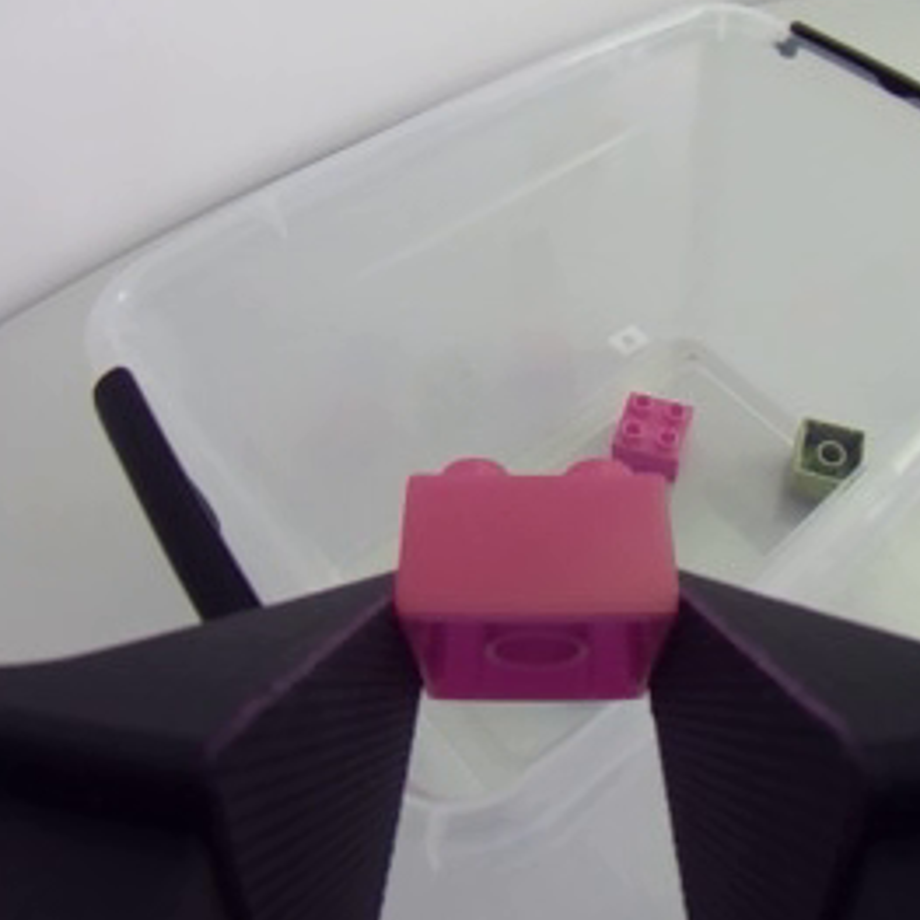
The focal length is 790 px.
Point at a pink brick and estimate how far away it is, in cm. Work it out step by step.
Position in the image: (540, 554)
Edge pixels: (397, 580), (676, 580)
Span in the image = 676 - 397 = 279 px
Real span ≈ 3.3 cm
Distance from the camera = focal length * real span / span in the image = 790 * 3.3 / 279 = 9.3 cm
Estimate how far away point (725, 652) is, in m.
0.070
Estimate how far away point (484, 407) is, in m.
0.345
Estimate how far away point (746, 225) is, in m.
0.358
